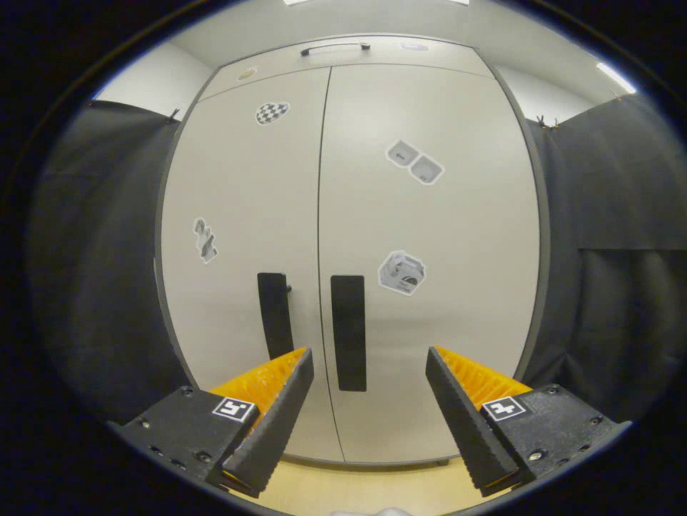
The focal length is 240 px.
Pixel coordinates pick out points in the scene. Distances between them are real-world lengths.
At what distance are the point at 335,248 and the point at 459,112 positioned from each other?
23.9 centimetres

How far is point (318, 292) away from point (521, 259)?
0.747ft

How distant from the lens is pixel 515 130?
18.6 cm

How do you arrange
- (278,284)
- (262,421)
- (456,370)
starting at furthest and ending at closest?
(278,284) → (456,370) → (262,421)

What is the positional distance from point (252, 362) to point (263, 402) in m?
0.213

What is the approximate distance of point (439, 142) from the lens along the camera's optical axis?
206 mm

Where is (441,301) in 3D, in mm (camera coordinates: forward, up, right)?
(218, -51, 101)

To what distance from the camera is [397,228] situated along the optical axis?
0.721ft

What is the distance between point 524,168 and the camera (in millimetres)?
188

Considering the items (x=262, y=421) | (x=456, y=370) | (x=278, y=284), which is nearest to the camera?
(x=262, y=421)

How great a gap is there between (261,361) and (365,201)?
9.90 inches

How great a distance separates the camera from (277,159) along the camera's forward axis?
236mm

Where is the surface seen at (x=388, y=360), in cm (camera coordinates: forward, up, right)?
(23.2, -13.0, 4.8)

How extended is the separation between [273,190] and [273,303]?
0.447 feet

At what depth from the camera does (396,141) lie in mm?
214

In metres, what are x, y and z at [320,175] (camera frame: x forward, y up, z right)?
(0.229, 0.099, -0.026)

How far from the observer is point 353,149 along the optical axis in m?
0.222

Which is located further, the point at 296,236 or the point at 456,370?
the point at 296,236

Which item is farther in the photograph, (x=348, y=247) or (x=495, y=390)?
(x=348, y=247)

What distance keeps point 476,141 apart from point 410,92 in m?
0.109

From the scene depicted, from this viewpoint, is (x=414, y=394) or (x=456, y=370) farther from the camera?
(x=414, y=394)

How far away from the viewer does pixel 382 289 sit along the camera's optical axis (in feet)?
0.743

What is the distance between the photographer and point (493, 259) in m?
0.205
